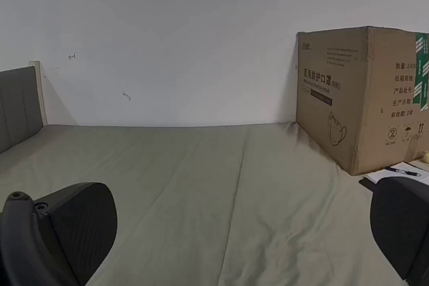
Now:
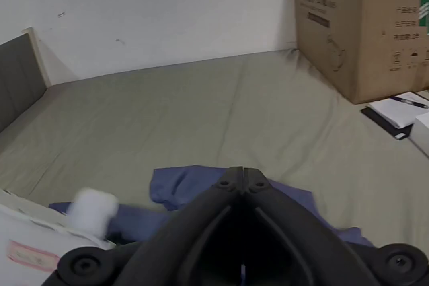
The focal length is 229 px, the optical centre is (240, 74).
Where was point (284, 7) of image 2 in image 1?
[287, 82]
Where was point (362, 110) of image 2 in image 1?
[360, 181]
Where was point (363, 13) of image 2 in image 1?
[365, 95]
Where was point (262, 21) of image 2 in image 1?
[266, 94]
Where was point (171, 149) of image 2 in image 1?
[181, 211]
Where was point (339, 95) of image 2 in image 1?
[338, 167]
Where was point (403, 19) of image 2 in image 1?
[399, 98]
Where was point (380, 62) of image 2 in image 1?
[378, 138]
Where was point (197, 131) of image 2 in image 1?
[206, 196]
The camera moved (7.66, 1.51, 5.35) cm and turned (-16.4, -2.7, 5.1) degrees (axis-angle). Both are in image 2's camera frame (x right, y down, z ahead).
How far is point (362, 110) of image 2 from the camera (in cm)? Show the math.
In image 1: (360, 181)
Lens distortion: too large to triangulate
Estimated depth ≈ 61.2 cm
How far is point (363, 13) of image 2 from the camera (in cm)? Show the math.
In image 1: (365, 95)
Lens distortion: too large to triangulate
Estimated depth ≈ 54.6 cm
